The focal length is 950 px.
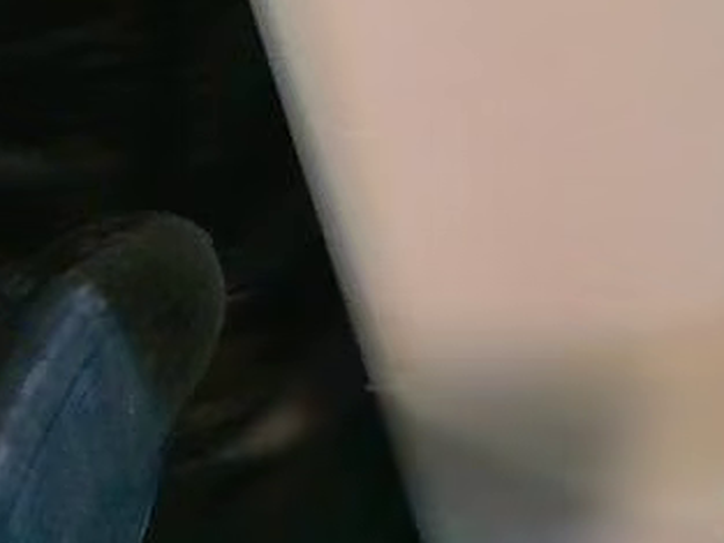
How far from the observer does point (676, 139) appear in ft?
0.223

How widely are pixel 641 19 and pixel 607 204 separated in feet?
0.051

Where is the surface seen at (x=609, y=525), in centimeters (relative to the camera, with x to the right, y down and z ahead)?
(2.7, 2.8, 10.3)

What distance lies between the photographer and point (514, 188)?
73 mm

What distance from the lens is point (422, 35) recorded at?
6.6cm

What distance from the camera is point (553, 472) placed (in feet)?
0.318

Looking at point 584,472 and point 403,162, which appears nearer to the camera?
point 403,162

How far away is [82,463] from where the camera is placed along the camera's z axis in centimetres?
7.1

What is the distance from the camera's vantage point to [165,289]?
8.8cm

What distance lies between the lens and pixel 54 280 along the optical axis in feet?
0.251

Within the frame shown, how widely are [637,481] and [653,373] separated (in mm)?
17

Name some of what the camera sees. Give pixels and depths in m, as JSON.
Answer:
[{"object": "leg", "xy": [579, 236], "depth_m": 0.075}]

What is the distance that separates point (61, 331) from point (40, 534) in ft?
0.047

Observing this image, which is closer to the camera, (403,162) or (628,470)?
(403,162)

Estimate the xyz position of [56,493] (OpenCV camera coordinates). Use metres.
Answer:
(-0.021, 0.015, 0.068)

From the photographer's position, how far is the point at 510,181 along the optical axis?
72mm
